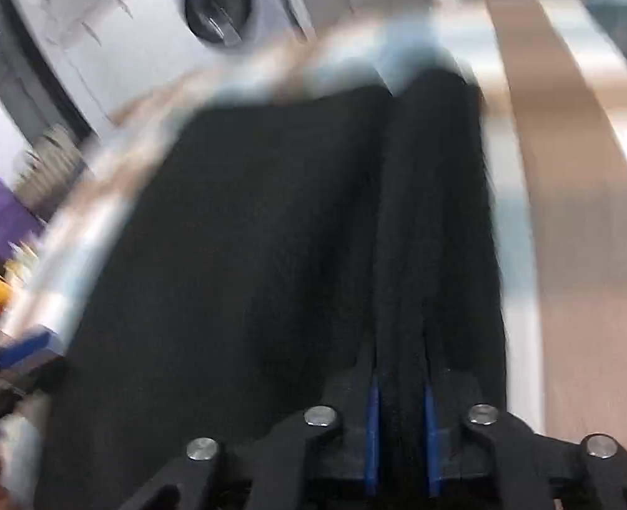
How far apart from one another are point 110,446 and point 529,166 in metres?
0.271

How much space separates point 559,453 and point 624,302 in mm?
106

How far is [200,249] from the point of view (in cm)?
20.3

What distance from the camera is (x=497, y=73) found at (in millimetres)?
255

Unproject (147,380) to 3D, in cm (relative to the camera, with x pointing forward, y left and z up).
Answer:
(17.1, 8.5, -6.0)

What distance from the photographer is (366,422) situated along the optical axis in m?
0.077

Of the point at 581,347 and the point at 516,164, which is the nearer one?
the point at 581,347

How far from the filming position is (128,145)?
19.99 inches

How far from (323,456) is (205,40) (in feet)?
7.664

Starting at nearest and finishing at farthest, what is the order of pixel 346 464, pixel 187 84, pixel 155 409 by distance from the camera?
pixel 346 464, pixel 155 409, pixel 187 84

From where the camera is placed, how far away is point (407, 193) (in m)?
0.153

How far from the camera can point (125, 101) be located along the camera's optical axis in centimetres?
274.3

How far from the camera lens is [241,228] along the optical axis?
194 millimetres

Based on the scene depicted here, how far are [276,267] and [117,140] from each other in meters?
0.559

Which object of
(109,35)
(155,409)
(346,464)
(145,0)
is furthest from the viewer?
(109,35)

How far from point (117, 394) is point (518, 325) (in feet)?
0.650

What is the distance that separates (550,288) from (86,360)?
0.259m

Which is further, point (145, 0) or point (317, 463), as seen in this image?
point (145, 0)

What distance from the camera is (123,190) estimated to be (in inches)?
15.90

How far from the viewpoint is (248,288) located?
0.549 feet

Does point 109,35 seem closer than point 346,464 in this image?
No

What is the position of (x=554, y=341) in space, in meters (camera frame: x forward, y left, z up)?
(0.127, -0.094, -0.036)

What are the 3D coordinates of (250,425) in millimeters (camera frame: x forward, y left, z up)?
(140, 27, -66)
